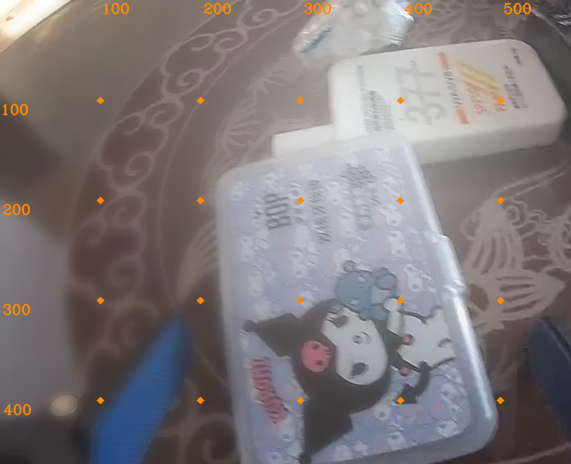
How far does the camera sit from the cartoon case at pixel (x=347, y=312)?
approximately 0.095 m

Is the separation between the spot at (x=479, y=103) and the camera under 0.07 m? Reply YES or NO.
NO

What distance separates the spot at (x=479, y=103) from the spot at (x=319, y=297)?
approximately 0.090 m

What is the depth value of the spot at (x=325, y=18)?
approximately 0.137 m

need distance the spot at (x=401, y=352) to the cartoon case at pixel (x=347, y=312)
approximately 0.016 m

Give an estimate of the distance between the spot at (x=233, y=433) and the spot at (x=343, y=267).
approximately 0.067 m

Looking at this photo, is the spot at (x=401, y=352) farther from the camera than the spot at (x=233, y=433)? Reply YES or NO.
NO

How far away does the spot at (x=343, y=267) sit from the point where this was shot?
approximately 0.100 m

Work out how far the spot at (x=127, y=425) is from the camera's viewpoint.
approximately 0.084 m

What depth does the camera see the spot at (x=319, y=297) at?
approximately 0.099 m

